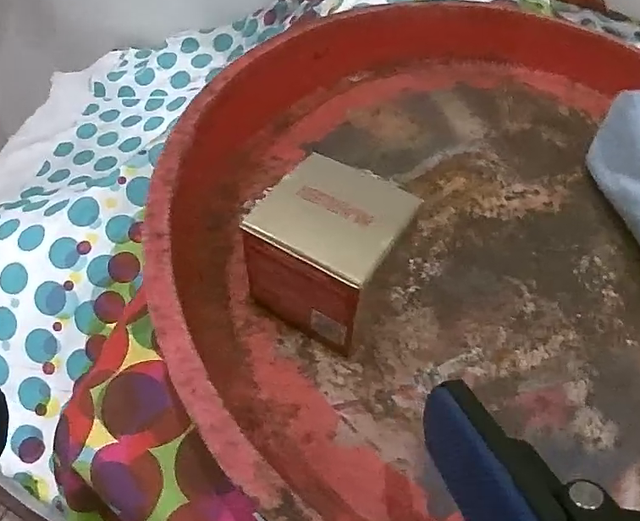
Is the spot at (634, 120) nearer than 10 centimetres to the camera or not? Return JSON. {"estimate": false}
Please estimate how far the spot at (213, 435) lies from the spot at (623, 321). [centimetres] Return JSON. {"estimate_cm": 16.9}
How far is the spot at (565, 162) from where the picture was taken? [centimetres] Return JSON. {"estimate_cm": 25.2}
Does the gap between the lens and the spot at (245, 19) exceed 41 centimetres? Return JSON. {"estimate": true}
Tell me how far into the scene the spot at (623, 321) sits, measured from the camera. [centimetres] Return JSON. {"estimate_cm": 19.1}
